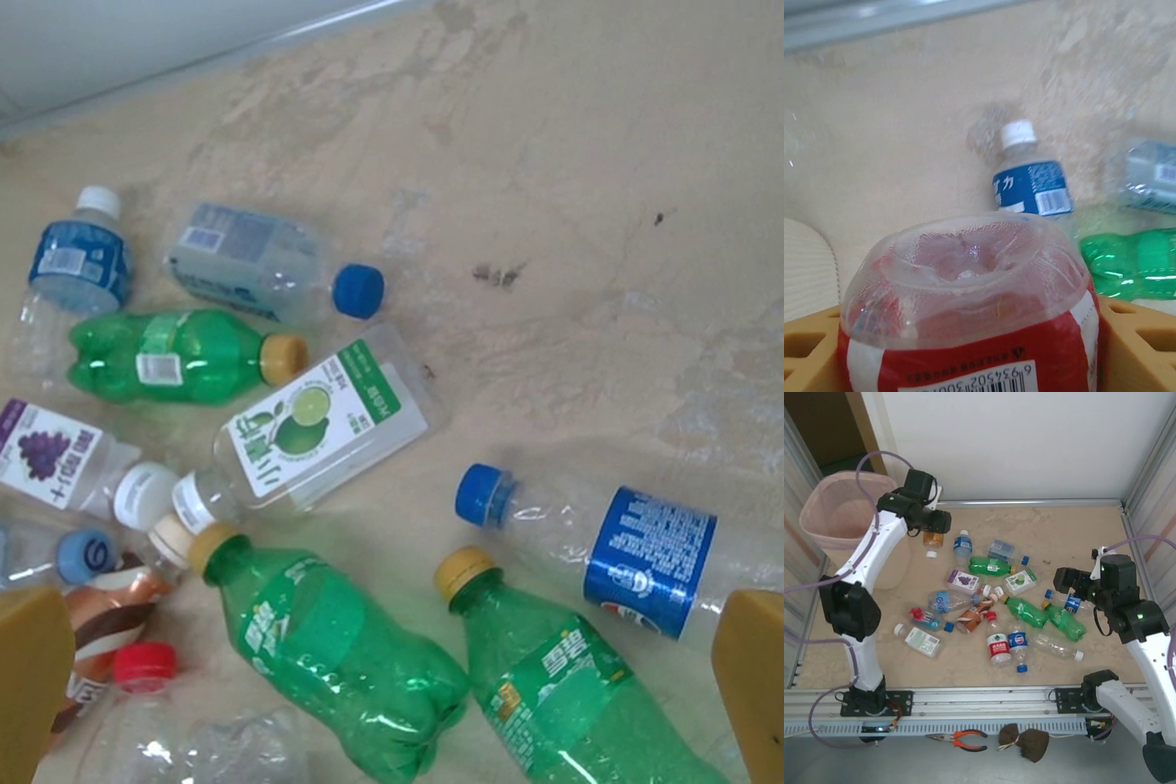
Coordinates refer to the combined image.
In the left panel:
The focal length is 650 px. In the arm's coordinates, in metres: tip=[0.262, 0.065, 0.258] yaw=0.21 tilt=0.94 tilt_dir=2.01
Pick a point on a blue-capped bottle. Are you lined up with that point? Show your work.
Blue-capped bottle: pixel (636, 564)
Going straight down, the gripper lands at: (538, 665)
Error right in the picture ≈ 0.043 m
Error up in the picture ≈ 0.038 m
Picture right, in the arm's axes = (cos(yaw), sin(yaw)) = (cos(0.21), sin(0.21)) = (0.978, 0.208)
Picture up, in the arm's axes = (-sin(yaw), cos(yaw)) = (-0.208, 0.978)
Move = error right × picture right + error up × picture up = 0.043 × (0.978, 0.208) + 0.038 × (-0.208, 0.978) = (0.034, 0.046) m
Target = tip + move = (0.262, 0.065) + (0.034, 0.046) = (0.296, 0.111) m
Length of the move = √(0.034² + 0.046²) = 0.057 m
Lined up (within 0.02 m)? 0.057 ≥ 0.02, so no
